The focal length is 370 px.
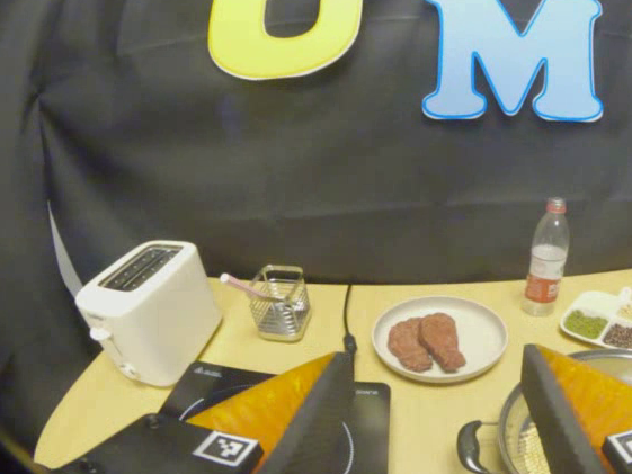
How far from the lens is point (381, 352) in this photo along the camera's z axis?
1.684 ft

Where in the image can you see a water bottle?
[543, 257]

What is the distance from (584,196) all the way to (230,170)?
673mm

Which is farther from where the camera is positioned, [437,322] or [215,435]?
[437,322]

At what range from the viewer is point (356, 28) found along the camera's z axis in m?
0.501

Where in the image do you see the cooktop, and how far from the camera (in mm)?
[367,452], 311 mm

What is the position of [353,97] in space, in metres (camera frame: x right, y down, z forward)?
(0.052, -0.263, 0.560)

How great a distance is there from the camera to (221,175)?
68.1 cm

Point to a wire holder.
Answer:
(279, 301)

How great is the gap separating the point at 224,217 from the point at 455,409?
1.854 feet

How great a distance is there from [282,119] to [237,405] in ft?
1.893

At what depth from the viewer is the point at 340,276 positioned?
0.732m

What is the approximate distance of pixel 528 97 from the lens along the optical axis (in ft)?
1.568

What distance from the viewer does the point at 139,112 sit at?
0.656m

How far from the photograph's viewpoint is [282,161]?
0.644 meters

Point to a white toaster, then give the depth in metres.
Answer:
(147, 310), 0.442 metres

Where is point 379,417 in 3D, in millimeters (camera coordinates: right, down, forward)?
(53, 231, 356)

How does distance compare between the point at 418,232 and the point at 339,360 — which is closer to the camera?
the point at 339,360

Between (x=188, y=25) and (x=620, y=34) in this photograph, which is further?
(x=188, y=25)

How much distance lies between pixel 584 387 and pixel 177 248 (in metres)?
0.593

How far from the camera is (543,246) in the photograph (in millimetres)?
474
